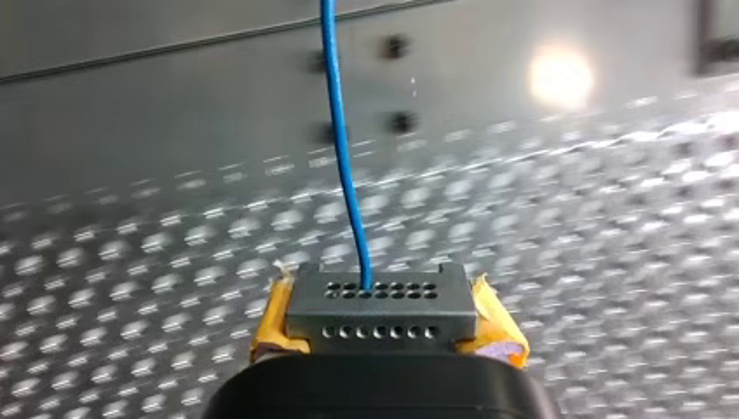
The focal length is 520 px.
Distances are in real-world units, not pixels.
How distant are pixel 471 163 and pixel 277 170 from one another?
87mm

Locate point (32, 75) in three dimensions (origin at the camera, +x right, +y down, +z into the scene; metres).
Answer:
(-0.144, -0.063, 0.223)

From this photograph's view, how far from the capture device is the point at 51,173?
0.766 ft

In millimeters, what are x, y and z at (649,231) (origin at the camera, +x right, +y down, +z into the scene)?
(130, 3, 246)

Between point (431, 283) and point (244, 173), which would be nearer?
point (431, 283)

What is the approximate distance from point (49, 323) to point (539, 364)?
0.239 m

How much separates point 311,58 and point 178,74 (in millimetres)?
57

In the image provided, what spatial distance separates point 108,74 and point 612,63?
214 mm

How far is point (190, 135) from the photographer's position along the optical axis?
230 millimetres

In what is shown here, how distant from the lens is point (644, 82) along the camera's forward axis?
0.228 meters

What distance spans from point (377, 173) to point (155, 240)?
0.106m

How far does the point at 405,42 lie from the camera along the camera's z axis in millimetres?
222

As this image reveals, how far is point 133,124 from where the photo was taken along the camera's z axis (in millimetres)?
229

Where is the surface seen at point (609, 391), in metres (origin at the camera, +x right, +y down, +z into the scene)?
(0.121, 0.085, 0.268)

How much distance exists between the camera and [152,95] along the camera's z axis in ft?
0.740

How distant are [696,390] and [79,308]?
12.15 inches

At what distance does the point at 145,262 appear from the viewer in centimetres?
24.5

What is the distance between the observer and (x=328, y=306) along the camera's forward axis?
11.1cm

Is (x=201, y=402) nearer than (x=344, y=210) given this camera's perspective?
No

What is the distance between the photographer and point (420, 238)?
24.5 centimetres

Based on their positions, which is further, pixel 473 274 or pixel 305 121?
pixel 473 274

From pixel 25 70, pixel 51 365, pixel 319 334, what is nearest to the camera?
pixel 319 334

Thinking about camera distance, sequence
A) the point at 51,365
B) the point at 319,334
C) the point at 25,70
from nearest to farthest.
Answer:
the point at 319,334, the point at 25,70, the point at 51,365
